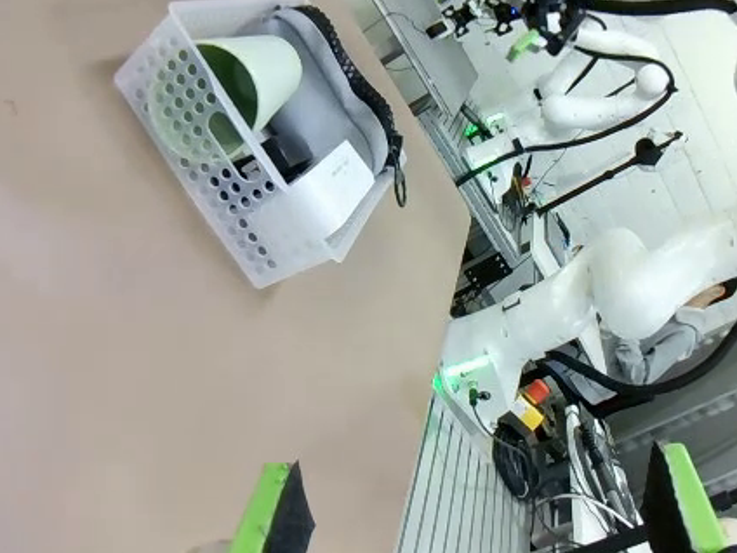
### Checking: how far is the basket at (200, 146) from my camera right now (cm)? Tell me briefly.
Roughly 42.2 centimetres.

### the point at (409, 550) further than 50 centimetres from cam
Yes.

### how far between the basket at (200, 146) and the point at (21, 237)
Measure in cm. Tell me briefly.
Straight line: 15.5 centimetres.

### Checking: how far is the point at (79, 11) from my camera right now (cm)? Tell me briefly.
Depth: 41.2 centimetres.

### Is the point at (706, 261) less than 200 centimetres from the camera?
Yes.

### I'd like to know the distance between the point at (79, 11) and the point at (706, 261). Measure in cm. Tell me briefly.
It's about 81.7 centimetres.

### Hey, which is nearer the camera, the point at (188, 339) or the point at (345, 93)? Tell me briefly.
The point at (188, 339) is closer to the camera.

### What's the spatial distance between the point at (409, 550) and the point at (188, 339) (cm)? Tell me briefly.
Somewhere around 48.2 centimetres.

